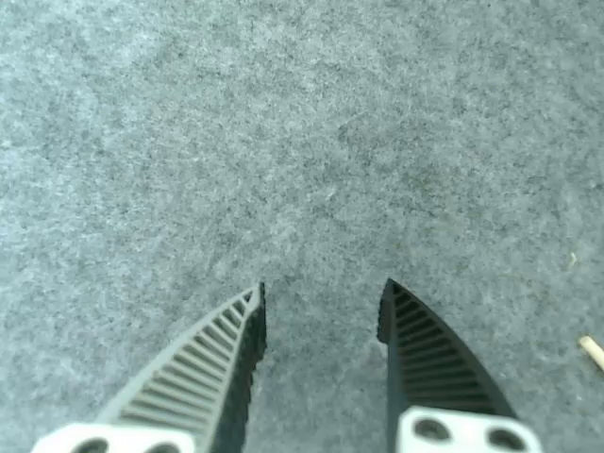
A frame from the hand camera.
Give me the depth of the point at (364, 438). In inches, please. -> Approximately 5.7 inches
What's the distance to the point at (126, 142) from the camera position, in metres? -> Approximately 0.143 metres
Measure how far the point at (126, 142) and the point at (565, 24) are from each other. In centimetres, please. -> Approximately 18.9 centimetres
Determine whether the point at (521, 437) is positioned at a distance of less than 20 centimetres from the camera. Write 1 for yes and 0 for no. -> 1
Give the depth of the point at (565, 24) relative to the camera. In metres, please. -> Approximately 0.186 metres
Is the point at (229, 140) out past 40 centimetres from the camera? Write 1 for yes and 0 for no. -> 0
